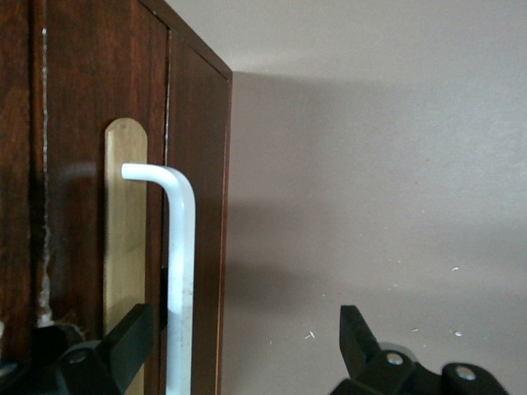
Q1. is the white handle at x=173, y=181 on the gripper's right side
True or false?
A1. false

